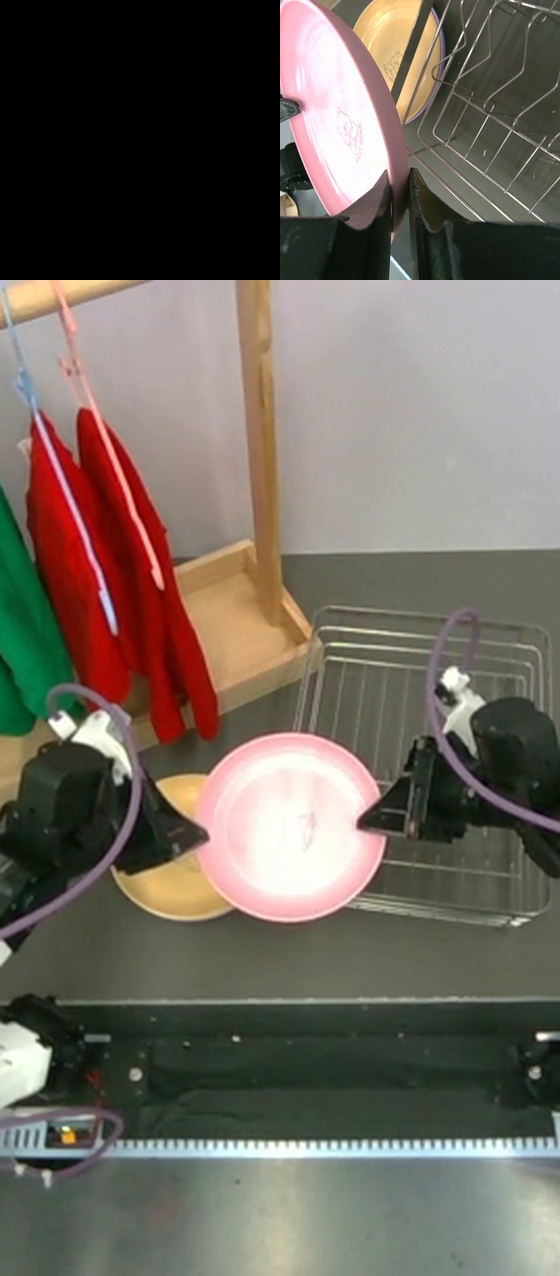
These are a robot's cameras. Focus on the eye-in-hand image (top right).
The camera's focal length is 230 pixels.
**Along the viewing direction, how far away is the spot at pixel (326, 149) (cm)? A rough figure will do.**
23

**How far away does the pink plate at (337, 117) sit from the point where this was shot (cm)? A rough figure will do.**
19

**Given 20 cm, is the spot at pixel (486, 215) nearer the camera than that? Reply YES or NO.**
NO.

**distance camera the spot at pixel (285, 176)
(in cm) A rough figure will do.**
41

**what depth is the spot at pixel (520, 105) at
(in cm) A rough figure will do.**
26

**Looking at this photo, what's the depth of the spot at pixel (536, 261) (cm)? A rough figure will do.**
3

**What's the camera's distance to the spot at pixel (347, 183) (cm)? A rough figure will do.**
21

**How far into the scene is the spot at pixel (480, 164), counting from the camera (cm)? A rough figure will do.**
30

